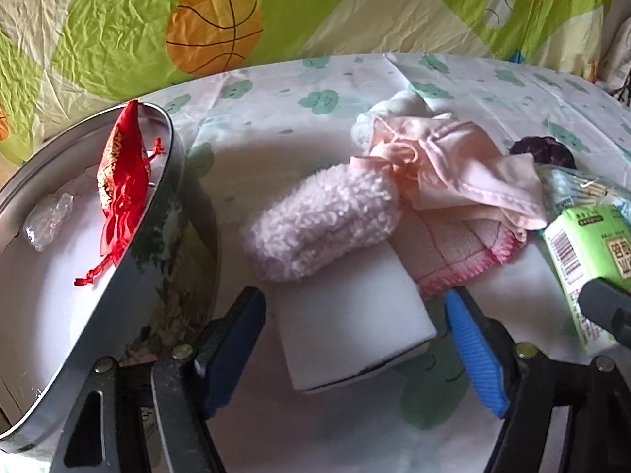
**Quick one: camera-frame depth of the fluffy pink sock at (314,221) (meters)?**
It's 0.108 meters away.

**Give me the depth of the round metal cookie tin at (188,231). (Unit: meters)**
Its depth is about 0.122 meters.

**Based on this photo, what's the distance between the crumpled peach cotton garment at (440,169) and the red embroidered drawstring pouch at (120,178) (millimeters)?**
Just about 186 millimeters.

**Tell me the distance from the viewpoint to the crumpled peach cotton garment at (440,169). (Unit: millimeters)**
Approximately 127 millimeters.

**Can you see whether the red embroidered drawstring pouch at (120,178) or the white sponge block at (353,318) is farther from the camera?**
The more distant is the red embroidered drawstring pouch.

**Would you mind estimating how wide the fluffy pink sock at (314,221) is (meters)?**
roughly 0.035 meters

